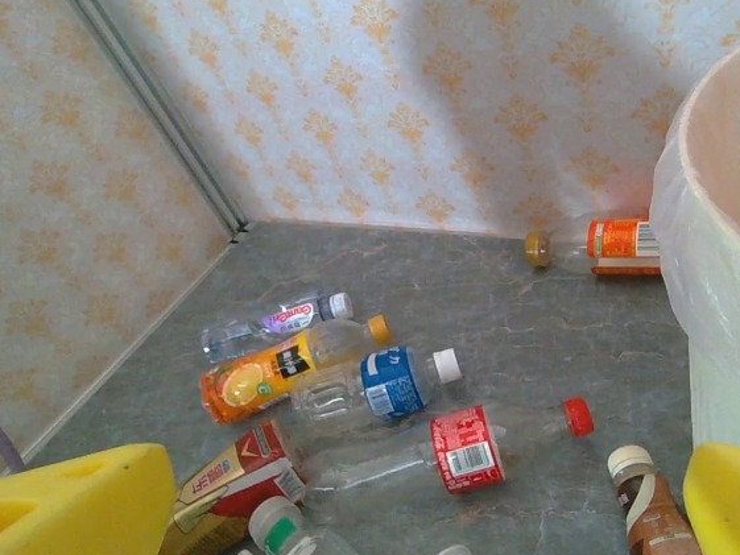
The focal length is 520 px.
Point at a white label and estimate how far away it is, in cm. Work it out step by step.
Location: (470, 459)
Edges: (448, 465), (490, 453)
Apparent size = √((490 - 448)² + (465 - 453)²) = 44 px
Actual size ≈ 3.4 cm
Depth = focal length × actual size / apparent size = 520 × 3.4 / 44 = 40.2 cm
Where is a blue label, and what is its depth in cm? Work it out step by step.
Location: (393, 397)
Edges: (380, 352), (399, 415)
Apparent size = √((399 - 380)² + (415 - 352)²) = 66 px
Actual size ≈ 6.1 cm
Depth = focal length × actual size / apparent size = 520 × 6.1 / 66 = 48.1 cm
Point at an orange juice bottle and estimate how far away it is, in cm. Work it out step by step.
Location: (253, 382)
Edges: (204, 405), (382, 316)
Apparent size = √((382 - 204)² + (405 - 316)²) = 199 px
Actual size ≈ 20.4 cm
Depth = focal length × actual size / apparent size = 520 × 20.4 / 199 = 53.3 cm
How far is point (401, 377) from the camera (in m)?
0.47
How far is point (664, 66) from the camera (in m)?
0.45
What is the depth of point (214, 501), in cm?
42.7
